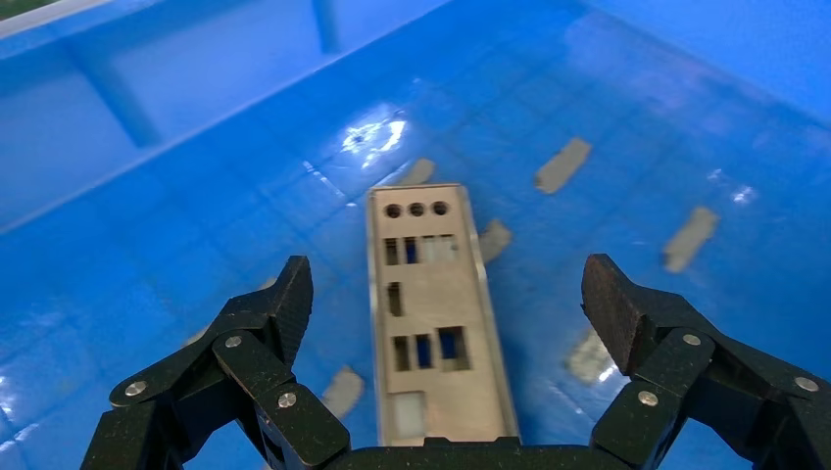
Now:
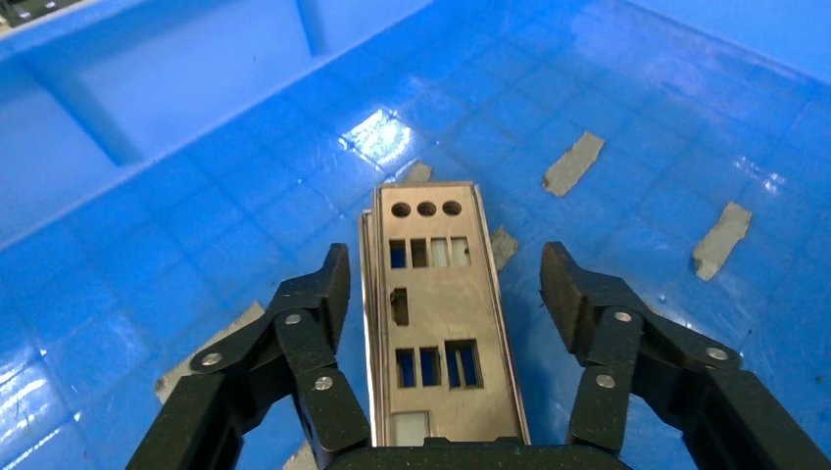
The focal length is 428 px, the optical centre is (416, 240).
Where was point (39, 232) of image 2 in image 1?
[64, 206]
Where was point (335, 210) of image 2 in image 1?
[345, 198]
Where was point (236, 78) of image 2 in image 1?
[253, 71]
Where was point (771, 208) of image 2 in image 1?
[736, 213]
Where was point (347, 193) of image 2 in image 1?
[355, 183]
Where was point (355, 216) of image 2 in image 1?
[363, 205]
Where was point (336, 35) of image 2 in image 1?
[348, 35]
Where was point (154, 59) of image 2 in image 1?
[180, 49]
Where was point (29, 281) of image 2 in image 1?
[56, 251]
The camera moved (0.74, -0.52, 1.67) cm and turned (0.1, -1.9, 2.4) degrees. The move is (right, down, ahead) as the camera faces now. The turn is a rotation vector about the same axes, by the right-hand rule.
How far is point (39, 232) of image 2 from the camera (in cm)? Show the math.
Same point in image 1: (64, 206)
Lens distortion: small
With the camera's turn undone = (64, 206) rotated by (-0.1, 1.9, -2.4) degrees = (86, 222)
Disparity in x = 86 - 39 = 47 px
Pixels from centre = 86 - 416 = -330 px
Depth = (focal length × move right - pixels from centre × move ahead) / disparity = (428 × 0.74 - (-330) × 1.67) / 47 = (316.72 - (-551.1)) / 47 = 867.82 / 47 = 18.5 cm
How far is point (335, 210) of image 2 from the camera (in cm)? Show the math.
Same point in image 1: (345, 198)
Lens distortion: small
With the camera's turn undone = (345, 198) rotated by (-0.1, 1.9, -2.4) degrees = (358, 202)
Disparity in x = 358 - 335 = 23 px
Pixels from centre = 358 - 416 = -58 px
Depth = (focal length × move right - pixels from centre × move ahead) / disparity = (428 × 0.74 - (-58) × 1.67) / 23 = (316.72 - (-96.86)) / 23 = 413.58 / 23 = 18.0 cm
